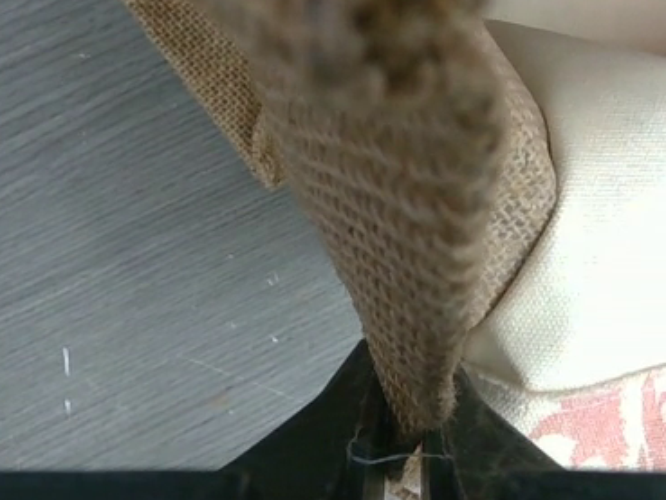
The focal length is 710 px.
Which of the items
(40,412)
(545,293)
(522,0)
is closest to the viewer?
(545,293)

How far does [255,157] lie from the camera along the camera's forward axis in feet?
0.829

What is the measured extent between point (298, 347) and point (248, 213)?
5.4 centimetres

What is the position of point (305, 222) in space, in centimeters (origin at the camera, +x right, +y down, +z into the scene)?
(-0.9, -1.0, 26.3)

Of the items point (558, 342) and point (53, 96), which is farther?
point (53, 96)

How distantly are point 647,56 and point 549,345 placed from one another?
0.066 metres

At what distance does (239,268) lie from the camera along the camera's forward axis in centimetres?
26.3

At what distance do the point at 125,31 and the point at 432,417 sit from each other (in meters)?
0.186

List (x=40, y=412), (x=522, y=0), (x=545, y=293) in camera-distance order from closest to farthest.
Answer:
(x=545, y=293), (x=522, y=0), (x=40, y=412)

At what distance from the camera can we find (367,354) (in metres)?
0.129

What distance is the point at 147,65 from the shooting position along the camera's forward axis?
0.806 feet

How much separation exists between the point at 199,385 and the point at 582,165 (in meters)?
0.183

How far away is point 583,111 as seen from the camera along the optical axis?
0.135 meters

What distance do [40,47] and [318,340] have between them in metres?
0.138

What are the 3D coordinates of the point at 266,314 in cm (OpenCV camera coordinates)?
(-2.4, 2.4, 26.8)

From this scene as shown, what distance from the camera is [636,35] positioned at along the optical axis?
0.237m

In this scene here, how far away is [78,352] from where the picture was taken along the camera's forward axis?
10.35 inches

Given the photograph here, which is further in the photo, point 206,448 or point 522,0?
point 206,448

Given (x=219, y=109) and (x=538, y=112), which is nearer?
(x=538, y=112)

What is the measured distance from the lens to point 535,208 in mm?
129

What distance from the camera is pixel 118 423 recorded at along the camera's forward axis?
10.63 inches

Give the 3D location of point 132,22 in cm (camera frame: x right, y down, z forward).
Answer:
(-6.5, -7.5, 24.3)

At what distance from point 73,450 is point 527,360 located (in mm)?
198
